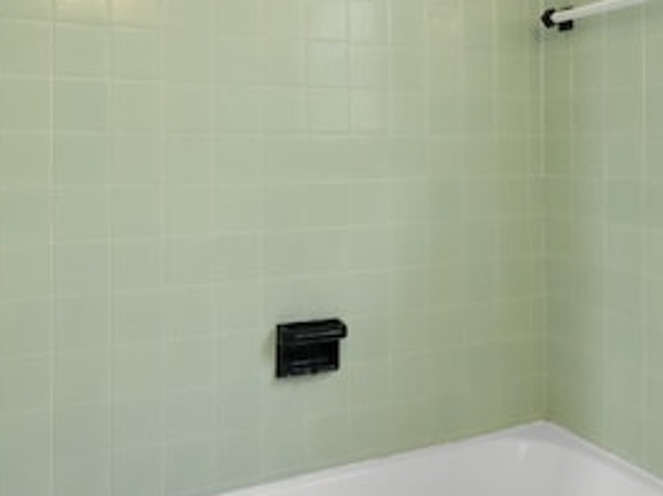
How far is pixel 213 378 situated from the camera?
1.53 m

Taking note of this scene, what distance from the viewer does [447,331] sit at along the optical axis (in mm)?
1774

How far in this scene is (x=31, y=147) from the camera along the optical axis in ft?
4.20

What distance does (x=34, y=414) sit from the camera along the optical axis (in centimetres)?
138

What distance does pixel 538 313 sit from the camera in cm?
188

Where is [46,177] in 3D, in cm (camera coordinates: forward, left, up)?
(130, 58, 15)

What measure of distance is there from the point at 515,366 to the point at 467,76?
2.68 ft

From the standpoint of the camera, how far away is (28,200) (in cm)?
130

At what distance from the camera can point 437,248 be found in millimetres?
1727

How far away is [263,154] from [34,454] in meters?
0.78

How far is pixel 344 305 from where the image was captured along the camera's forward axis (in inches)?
64.4

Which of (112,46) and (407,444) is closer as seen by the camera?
(112,46)

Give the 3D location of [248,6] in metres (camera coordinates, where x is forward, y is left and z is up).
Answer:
(1.41, 0.19, 0.57)

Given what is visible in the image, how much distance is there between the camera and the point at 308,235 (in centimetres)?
157

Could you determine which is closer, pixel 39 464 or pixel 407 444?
pixel 39 464

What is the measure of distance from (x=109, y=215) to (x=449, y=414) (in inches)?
40.8

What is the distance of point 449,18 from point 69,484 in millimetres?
1412

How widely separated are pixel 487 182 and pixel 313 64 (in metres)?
0.60

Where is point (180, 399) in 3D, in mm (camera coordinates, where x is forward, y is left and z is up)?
(1502, 336, -318)

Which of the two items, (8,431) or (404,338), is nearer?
(8,431)

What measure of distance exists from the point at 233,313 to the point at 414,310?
19.3 inches
